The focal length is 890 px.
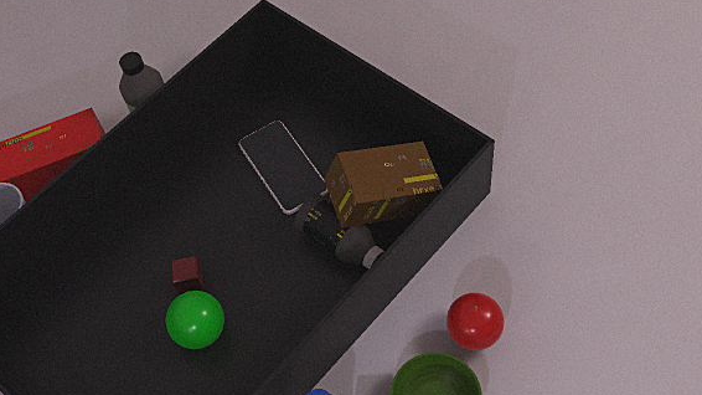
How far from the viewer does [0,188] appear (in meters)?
1.175

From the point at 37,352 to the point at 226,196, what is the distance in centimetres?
31.6

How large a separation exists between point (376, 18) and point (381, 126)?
0.687 ft

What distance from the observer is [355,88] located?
4.069ft

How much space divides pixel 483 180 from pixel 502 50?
271mm

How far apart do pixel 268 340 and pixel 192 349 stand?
0.313 feet

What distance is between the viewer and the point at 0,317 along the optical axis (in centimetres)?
115.4

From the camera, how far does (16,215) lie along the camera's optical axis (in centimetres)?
109.4

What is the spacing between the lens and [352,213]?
1.083m

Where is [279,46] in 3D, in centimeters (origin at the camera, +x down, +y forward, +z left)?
(-22.3, 131.3, 10.5)

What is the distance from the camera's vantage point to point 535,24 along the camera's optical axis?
4.404 feet

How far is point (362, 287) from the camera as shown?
3.330 feet

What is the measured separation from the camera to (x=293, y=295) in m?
1.135

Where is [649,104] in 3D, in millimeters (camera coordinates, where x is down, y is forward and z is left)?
(-129, 1247, -415)

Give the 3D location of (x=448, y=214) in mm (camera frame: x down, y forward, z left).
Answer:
(21, 1109, -121)

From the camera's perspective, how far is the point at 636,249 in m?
1.132
